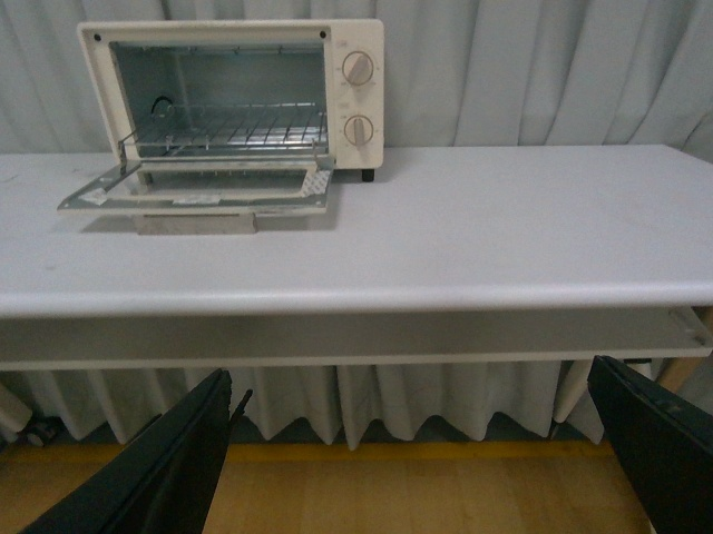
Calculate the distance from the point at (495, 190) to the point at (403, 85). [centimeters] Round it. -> Looks like 23 cm.
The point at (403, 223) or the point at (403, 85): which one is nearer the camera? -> The nearer one is the point at (403, 223).
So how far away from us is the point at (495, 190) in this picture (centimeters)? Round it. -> 63 cm from the camera.
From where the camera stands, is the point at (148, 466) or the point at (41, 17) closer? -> The point at (148, 466) is closer.
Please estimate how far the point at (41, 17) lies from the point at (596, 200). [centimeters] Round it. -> That's roughly 85 cm.
